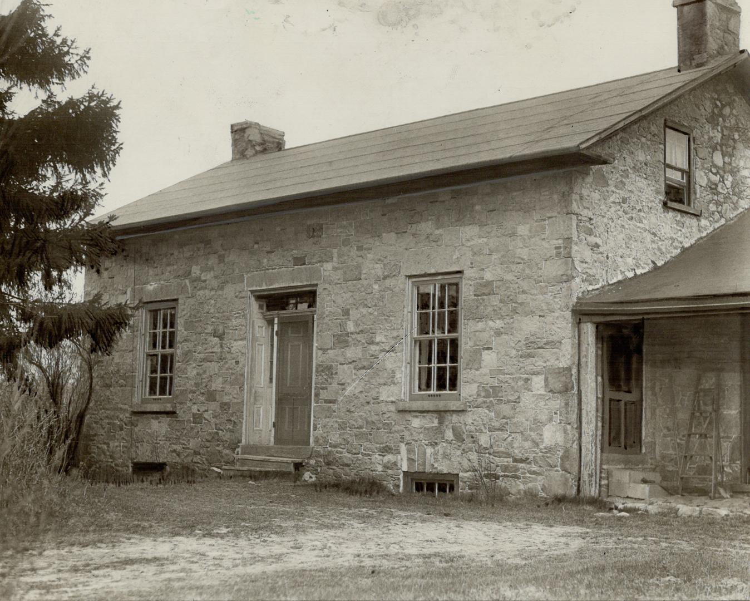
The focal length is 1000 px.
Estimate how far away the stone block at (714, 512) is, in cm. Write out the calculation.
Edges: (701, 511), (729, 514)
Real span ≈ 30.5 cm
Apparent span = √((729 − 701)² + (514 − 511)²) = 28 px
Depth = focal length × real span ÷ apparent span = 1000 × 30.5 ÷ 28 = 1089.3 cm
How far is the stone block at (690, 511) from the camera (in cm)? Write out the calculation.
Edges: (677, 510), (700, 512)
Real span ≈ 24.5 cm
Apparent span = √((700 − 677)² + (512 − 510)²) = 23 px
Depth = focal length × real span ÷ apparent span = 1000 × 24.5 ÷ 23 = 1065.2 cm
